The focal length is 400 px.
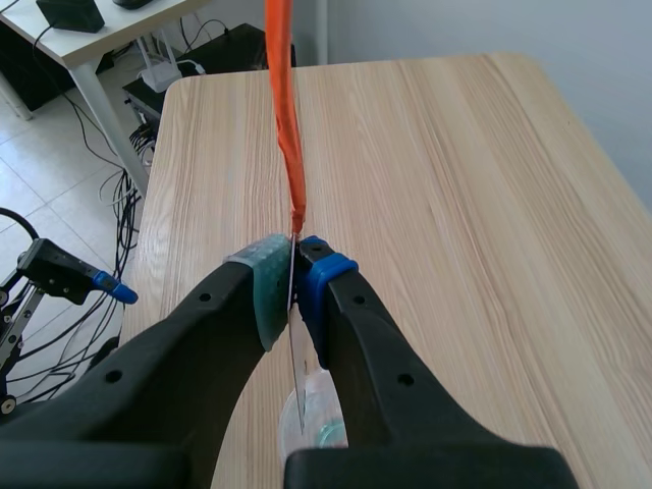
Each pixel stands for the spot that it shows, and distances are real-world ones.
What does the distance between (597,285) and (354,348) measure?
0.435m

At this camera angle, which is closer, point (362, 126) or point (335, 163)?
point (335, 163)

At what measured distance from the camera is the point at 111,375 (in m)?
0.065

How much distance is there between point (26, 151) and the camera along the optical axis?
1676 millimetres

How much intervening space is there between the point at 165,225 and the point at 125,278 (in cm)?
86.3

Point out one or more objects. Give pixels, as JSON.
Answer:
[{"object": "plate", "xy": [296, 351]}, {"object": "ribbon", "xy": [283, 112]}]

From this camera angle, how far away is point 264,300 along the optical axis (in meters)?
0.107

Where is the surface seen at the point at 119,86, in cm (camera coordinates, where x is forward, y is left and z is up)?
(191.0, 103.1, 75.8)

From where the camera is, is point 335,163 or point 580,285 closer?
point 580,285

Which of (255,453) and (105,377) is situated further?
(255,453)

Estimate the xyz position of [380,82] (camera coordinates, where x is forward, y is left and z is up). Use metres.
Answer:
(0.621, -0.075, 0.251)

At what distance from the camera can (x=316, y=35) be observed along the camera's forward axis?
1.207m

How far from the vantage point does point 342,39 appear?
128.2cm

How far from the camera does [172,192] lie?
1.641 ft

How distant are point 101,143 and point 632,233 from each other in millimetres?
1876

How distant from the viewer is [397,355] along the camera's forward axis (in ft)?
0.237

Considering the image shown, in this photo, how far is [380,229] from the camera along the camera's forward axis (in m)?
0.462
